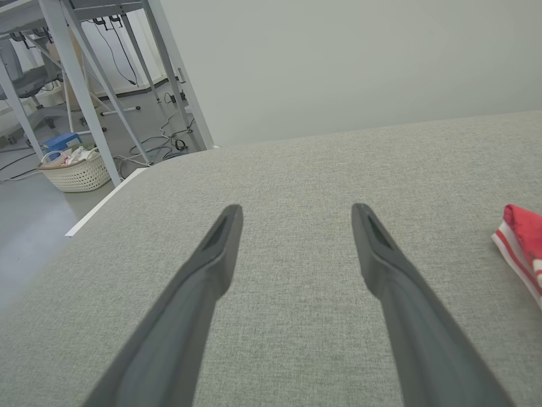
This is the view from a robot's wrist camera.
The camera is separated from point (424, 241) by twenty-two centimetres.
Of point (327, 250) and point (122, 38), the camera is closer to point (327, 250).
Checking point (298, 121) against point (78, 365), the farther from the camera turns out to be point (298, 121).
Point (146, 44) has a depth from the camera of two hundred sixty-two centimetres.
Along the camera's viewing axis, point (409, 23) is fifty centimetres out.
